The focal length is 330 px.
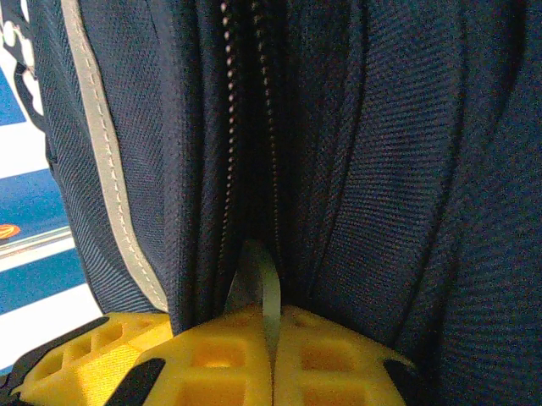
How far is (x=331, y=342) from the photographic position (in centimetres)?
7.1

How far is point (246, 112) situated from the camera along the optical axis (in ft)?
0.206

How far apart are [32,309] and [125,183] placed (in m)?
0.837

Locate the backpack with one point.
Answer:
(406, 169)

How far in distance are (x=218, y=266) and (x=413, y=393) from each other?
0.045 m

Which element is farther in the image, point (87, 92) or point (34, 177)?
point (34, 177)

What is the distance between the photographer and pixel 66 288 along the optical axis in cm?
76.9

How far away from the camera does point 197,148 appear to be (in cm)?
6.2

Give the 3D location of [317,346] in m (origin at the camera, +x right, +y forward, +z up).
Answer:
(0.010, 0.070, -0.031)

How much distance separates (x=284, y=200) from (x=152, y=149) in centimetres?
3.3

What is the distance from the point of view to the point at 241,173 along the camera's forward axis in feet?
0.224

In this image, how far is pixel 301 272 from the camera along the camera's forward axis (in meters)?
0.082

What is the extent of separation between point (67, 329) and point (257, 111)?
0.858 m

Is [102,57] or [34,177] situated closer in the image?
[102,57]

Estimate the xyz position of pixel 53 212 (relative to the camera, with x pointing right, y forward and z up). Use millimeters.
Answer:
(-480, 736, -25)

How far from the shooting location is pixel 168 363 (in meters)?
0.061

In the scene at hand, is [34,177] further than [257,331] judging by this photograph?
Yes

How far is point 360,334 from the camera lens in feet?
0.239
